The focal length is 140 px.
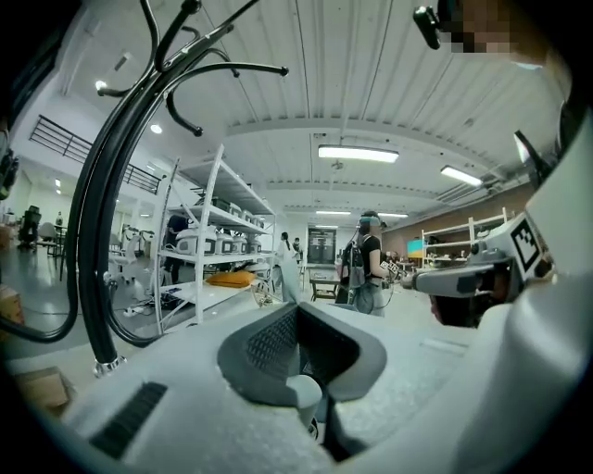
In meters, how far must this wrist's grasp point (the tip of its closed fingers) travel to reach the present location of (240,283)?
1.67

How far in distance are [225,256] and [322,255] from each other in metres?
4.03

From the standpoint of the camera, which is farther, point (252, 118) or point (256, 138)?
point (256, 138)

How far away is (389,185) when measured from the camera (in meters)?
3.24

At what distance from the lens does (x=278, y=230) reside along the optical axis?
479.9 centimetres

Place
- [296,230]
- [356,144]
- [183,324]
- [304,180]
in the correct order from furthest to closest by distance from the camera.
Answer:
[296,230]
[304,180]
[356,144]
[183,324]

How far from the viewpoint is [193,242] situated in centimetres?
103.9

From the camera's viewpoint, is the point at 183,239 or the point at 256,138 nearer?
the point at 183,239

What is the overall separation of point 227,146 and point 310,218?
3.39 metres

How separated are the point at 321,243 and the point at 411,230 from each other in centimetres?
386.6

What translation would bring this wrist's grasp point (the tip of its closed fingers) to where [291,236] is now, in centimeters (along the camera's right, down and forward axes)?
(-19.0, 2.6, 464.5)

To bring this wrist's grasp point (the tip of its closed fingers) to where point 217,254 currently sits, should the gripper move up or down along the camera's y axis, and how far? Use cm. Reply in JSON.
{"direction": "down", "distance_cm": 16.4}

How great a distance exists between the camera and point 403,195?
129.80 inches

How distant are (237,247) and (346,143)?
2.36m

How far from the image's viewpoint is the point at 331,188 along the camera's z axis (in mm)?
3415

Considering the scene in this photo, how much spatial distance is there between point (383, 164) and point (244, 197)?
272.0 cm

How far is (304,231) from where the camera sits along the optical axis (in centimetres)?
474.3

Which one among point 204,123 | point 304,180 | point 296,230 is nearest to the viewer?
point 204,123

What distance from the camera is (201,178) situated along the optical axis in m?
1.32

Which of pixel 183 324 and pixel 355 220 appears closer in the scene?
pixel 183 324

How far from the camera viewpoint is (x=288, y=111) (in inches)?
59.33

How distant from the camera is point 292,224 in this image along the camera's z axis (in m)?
4.80

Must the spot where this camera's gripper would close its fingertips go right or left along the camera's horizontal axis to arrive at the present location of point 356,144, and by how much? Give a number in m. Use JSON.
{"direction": "right", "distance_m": 0.995}

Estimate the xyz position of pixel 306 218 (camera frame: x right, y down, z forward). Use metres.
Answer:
(0.327, -0.530, 4.788)

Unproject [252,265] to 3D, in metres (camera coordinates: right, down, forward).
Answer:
(-0.762, 0.536, 2.315)

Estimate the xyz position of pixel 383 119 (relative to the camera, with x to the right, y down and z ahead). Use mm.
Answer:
(1192, -1583, 1423)

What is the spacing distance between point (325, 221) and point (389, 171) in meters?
2.59
